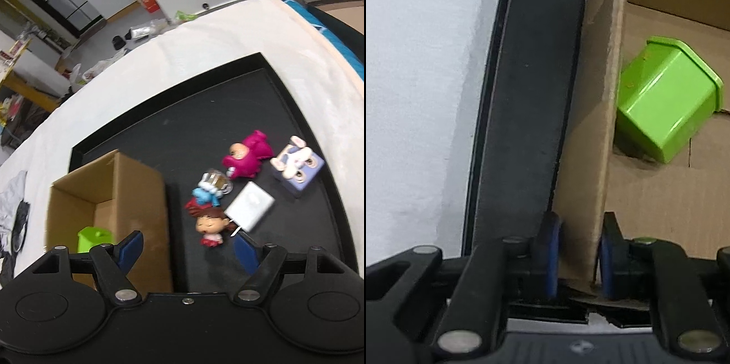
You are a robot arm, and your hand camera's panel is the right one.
[request] the depth at the green plastic bin at pixel (x=667, y=107) in centimetres? Reply in plain English.
[reply] It's about 19.9 cm away.
[request] Let me check the distance from the green plastic bin at pixel (x=667, y=107) to the black tray at pixel (x=524, y=66). I need it in centimetres. Reply in plain English.
[reply] Looks like 9.8 cm.
[request] Judging from the image, how far is pixel (x=645, y=119) from pixel (x=401, y=117) in centimetres? Reply in plain English.
[reply] 14.2 cm
[request] what is distance of the black tray at pixel (x=524, y=66) to the camera
I need it in centimetres. Reply in plain English.
[reply] Around 25.1 cm.
[request] Estimate depth: pixel (x=657, y=205). I need it in centimetres. Reply in plain English.
[reply] Approximately 23.0 cm.
[request] Estimate the camera's range to pixel (x=645, y=119). I need it in centimetres. Reply in plain English.
[reply] About 19.9 cm from the camera.
[request] Checking: how far is pixel (x=401, y=117) from my camera right now in centimetres? Reply in plain English.
[reply] It's about 23.5 cm away.
